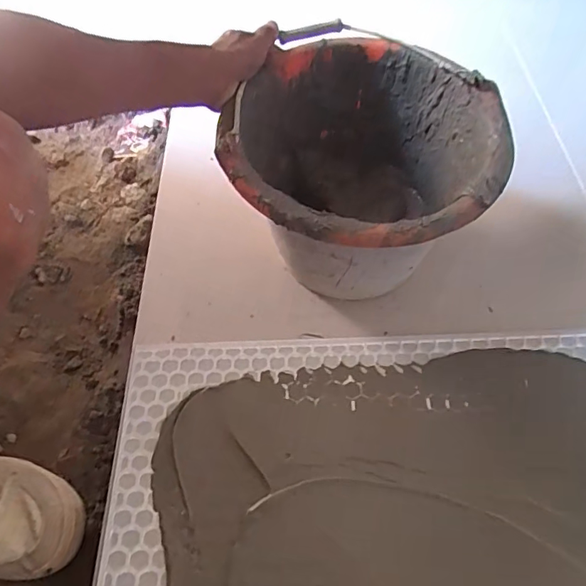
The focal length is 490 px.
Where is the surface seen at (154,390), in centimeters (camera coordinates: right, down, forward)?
(-14.6, 10.3, 51.5)

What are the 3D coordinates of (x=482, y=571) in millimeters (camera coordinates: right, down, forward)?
(161, 236, 414)

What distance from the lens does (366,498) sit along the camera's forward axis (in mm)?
453

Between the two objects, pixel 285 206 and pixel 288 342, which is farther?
pixel 288 342

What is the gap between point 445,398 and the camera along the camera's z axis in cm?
50.7

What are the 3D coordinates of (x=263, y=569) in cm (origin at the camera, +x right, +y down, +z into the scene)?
(-2.5, 23.8, 42.1)

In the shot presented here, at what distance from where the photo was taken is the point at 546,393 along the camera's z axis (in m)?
0.507

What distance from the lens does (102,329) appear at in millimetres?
626

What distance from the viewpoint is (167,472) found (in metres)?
0.469

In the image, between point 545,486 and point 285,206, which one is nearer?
point 285,206

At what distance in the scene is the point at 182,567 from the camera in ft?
1.398

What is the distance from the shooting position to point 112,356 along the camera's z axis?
60.2 cm

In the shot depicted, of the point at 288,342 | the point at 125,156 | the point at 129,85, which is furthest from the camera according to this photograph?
the point at 125,156

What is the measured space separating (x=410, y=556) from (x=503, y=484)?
0.374 ft

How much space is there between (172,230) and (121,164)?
8.29 inches

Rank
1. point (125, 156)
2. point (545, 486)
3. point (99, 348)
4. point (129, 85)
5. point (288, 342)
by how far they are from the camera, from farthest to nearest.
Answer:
point (125, 156), point (99, 348), point (288, 342), point (545, 486), point (129, 85)

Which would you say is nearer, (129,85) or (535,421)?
(129,85)

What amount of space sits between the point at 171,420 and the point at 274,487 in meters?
0.125

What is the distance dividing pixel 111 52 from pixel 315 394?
363 mm

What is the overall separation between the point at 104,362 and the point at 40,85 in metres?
0.321

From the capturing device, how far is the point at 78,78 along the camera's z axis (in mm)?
404

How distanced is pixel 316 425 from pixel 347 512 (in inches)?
3.40

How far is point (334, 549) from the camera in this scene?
429 mm
